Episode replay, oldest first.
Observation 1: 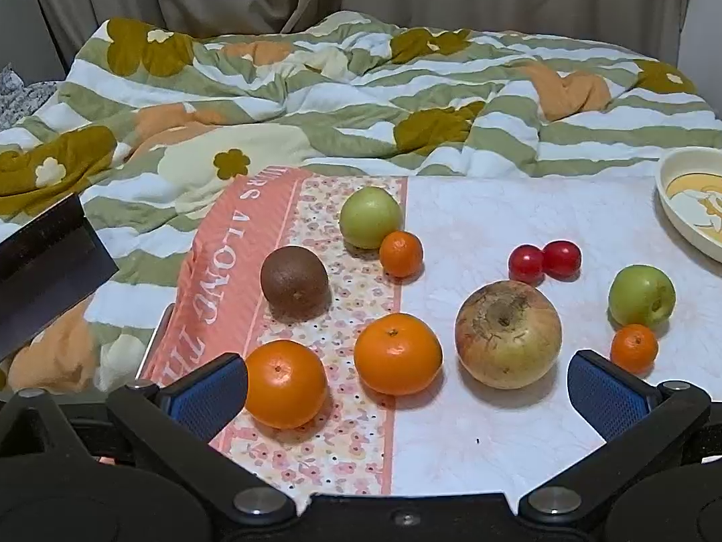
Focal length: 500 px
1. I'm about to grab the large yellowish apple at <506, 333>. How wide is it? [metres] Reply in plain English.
A grasp on the large yellowish apple at <506, 333> requires a jaw opening of about 0.069 metres.
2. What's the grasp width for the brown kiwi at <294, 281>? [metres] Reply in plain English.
The brown kiwi at <294, 281> is roughly 0.051 metres across.
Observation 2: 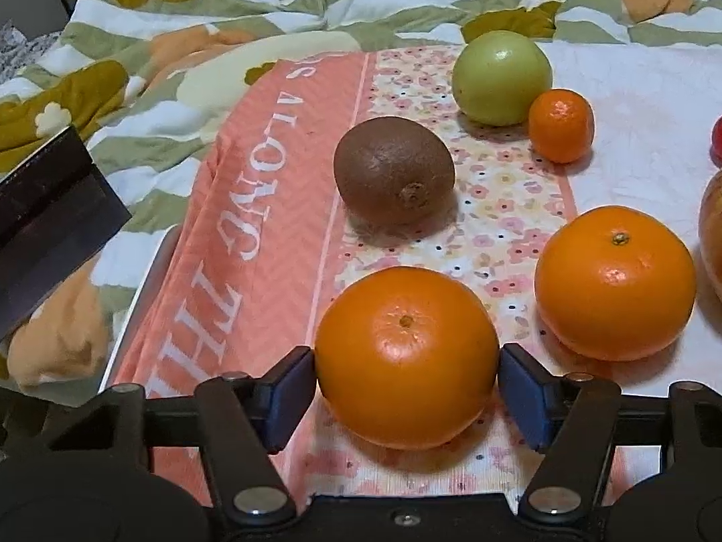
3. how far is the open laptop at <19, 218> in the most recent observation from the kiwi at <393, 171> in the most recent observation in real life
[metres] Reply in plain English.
The vector from the kiwi at <393, 171> in the most recent observation to the open laptop at <19, 218> in the most recent observation has a length of 0.660 metres.
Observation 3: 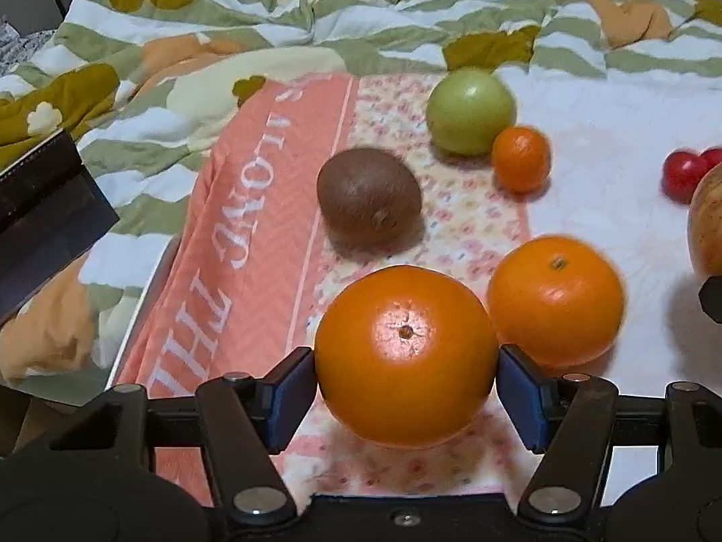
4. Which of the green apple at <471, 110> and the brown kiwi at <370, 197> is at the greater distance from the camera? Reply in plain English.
Of the pair the green apple at <471, 110> and the brown kiwi at <370, 197>, the one farther out is the green apple.
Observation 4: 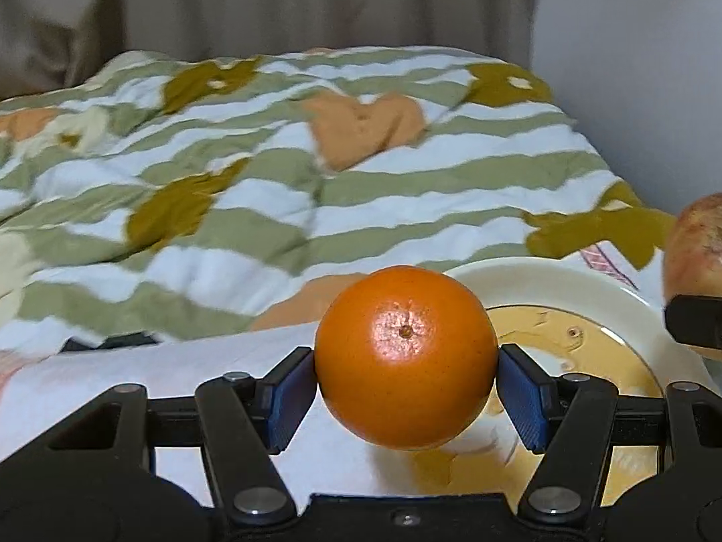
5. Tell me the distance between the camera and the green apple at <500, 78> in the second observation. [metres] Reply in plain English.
The distance between the lens and the green apple at <500, 78> in the second observation is 0.243 metres.
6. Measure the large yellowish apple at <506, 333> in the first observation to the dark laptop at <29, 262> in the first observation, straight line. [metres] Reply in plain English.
In the real scene, the large yellowish apple at <506, 333> in the first observation and the dark laptop at <29, 262> in the first observation are separated by 0.829 metres, point to point.
